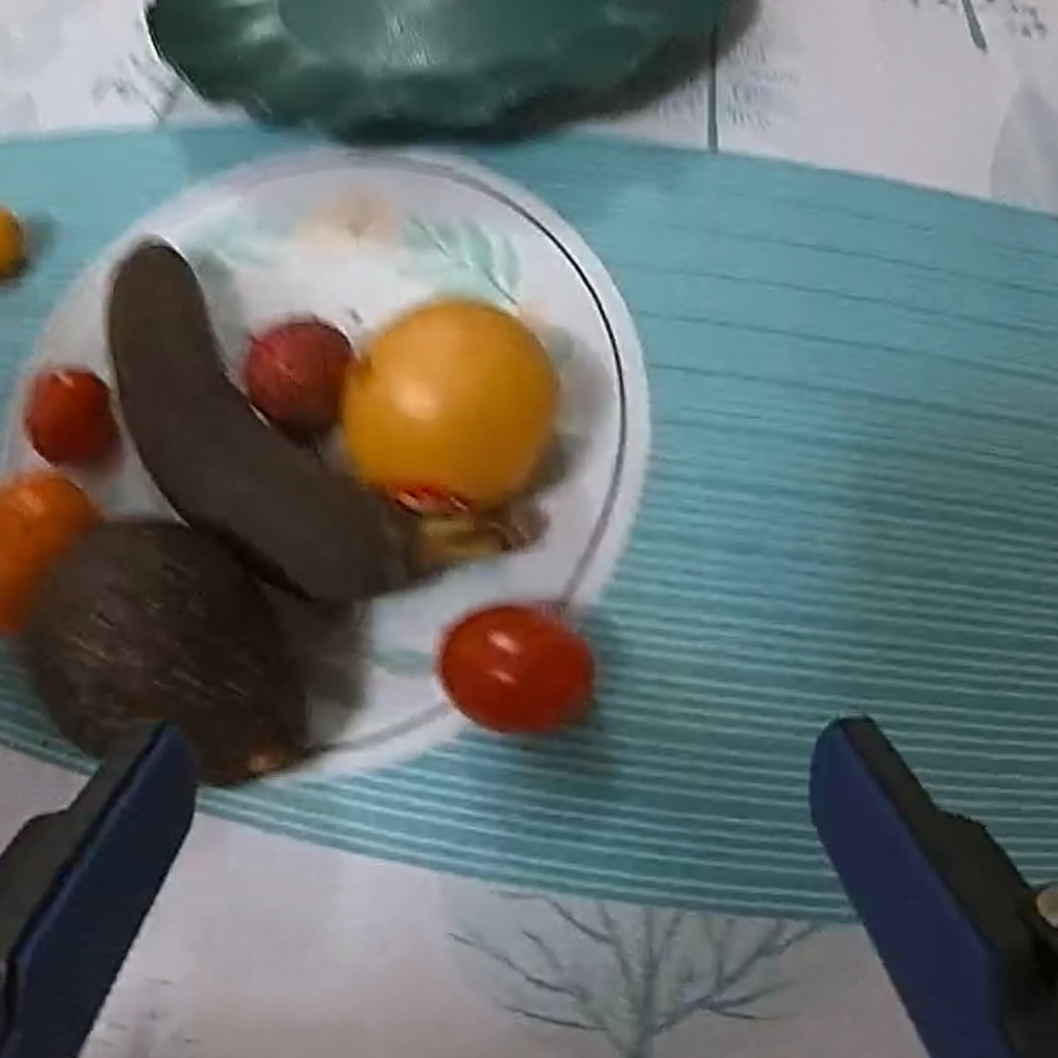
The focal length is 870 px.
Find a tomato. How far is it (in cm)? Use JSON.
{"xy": [511, 665], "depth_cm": 18.8}
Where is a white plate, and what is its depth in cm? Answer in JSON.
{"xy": [345, 237], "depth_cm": 26.8}
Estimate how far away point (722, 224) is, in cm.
25.8
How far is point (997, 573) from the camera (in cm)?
21.1
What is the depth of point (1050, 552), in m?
0.21
